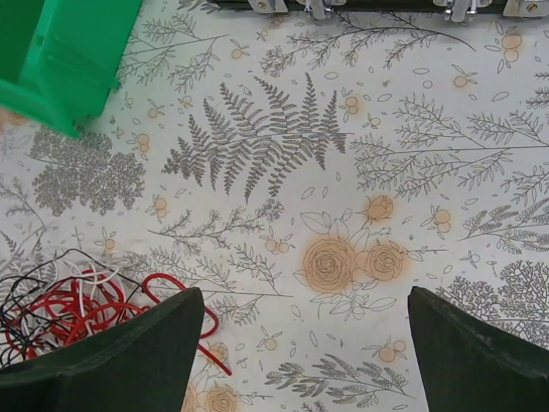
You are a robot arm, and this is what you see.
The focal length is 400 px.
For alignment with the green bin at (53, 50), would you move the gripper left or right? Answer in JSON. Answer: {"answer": "left"}
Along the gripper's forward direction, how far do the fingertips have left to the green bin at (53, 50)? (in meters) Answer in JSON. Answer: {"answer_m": 0.201}
